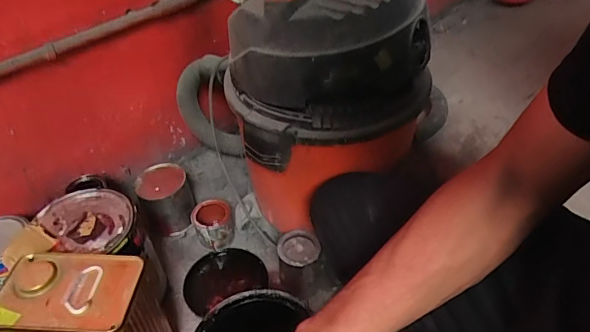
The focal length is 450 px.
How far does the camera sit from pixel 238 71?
0.597m

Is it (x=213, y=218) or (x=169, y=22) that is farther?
(x=213, y=218)

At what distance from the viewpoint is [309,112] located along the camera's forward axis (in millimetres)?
579

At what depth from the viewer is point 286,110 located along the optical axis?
589mm

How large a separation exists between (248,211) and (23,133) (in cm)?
41.0

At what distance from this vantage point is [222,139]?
0.937 metres

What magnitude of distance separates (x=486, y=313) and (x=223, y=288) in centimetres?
51.4

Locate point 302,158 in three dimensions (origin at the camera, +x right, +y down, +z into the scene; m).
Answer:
(0.011, -0.011, 0.623)

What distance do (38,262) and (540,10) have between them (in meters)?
1.299

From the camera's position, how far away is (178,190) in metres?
0.820

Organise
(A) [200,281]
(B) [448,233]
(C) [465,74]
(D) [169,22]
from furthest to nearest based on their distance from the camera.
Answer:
(C) [465,74] > (A) [200,281] > (D) [169,22] > (B) [448,233]

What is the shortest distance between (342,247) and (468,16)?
91.5cm

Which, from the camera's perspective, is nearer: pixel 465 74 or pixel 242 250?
pixel 242 250

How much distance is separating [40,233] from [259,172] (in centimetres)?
32.7

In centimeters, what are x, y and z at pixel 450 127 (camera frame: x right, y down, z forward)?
(35.5, -8.9, 101.9)

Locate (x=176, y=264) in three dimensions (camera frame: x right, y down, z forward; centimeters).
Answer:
(-22.2, 18.4, 83.8)

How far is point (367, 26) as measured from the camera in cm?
50.6

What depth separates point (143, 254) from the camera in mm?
714

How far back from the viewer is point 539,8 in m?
1.214

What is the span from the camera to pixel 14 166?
767 mm

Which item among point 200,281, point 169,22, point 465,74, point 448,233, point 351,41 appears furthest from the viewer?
point 465,74

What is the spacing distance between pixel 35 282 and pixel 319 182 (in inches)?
15.26
